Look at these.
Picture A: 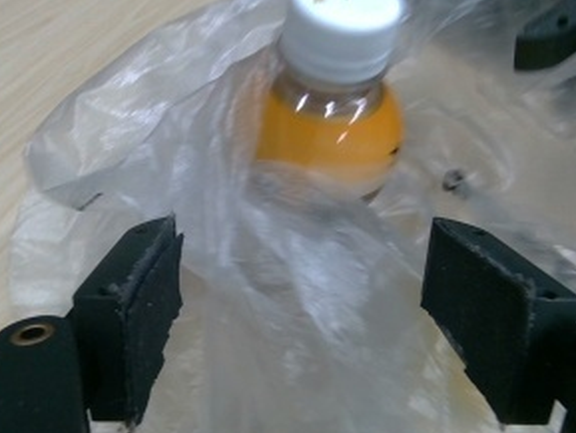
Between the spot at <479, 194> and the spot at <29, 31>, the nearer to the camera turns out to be the spot at <479, 194>.
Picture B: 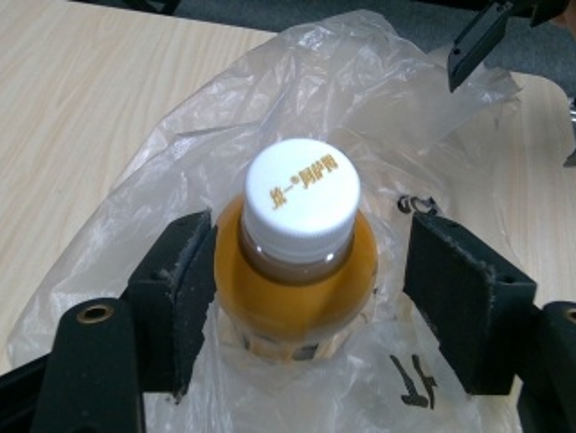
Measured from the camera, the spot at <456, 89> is 0.22 metres away.
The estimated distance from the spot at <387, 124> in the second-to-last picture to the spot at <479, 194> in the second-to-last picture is 0.18 metres.
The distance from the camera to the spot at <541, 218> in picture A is 0.29 metres.
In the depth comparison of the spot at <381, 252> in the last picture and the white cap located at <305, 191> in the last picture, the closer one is the white cap located at <305, 191> in the last picture.
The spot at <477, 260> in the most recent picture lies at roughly 0.08 metres from the camera.
